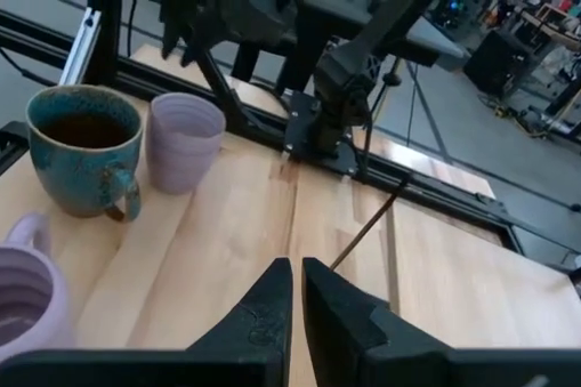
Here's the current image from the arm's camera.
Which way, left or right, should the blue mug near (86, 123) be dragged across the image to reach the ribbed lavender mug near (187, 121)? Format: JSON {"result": "right"}
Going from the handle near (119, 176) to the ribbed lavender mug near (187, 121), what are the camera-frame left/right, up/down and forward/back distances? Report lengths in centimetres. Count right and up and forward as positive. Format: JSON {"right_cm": 3.7, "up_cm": 7.3, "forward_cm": 11.0}
